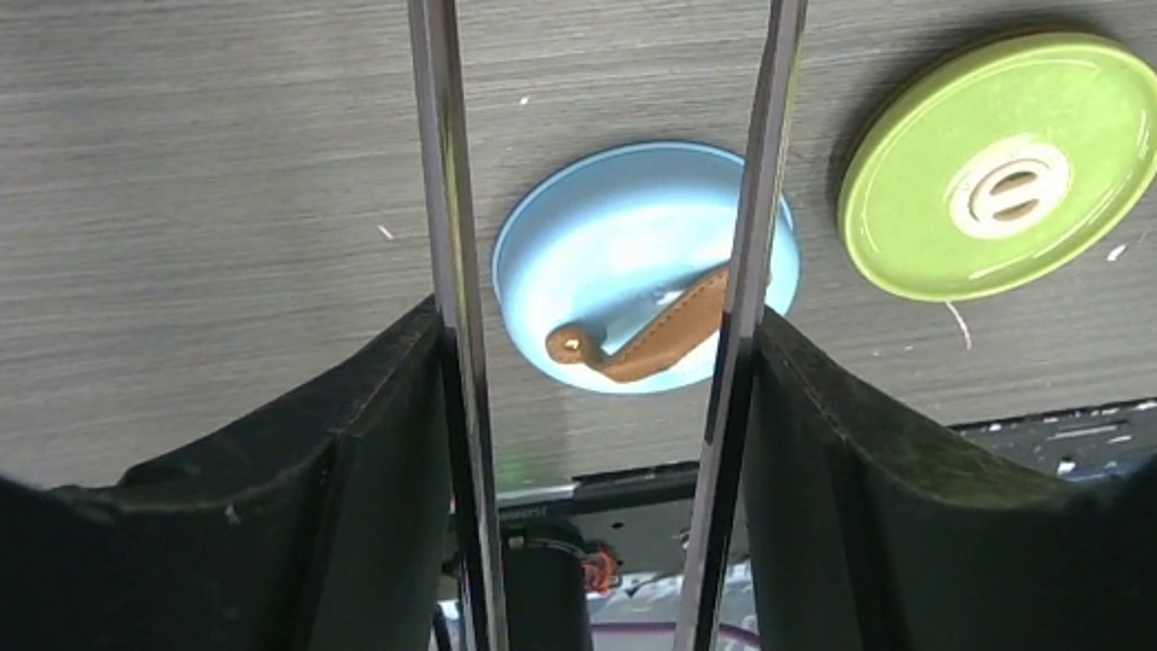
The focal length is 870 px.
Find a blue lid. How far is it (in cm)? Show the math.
Pixel: (630, 223)
Opposite edges: (497, 245), (698, 275)
Apparent size = √((698 − 497)² + (275 − 245)²) = 203 px
Actual size ≈ 6.9 cm
Depth = focal length × actual size ÷ apparent size = 870 × 6.9 ÷ 203 = 29.6 cm
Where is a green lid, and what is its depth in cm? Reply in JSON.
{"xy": [1001, 164], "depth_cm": 29.8}
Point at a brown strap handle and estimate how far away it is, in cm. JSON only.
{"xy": [683, 327], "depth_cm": 29.5}
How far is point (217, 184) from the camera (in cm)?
26.8
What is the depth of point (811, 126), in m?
0.289
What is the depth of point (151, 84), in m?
0.242
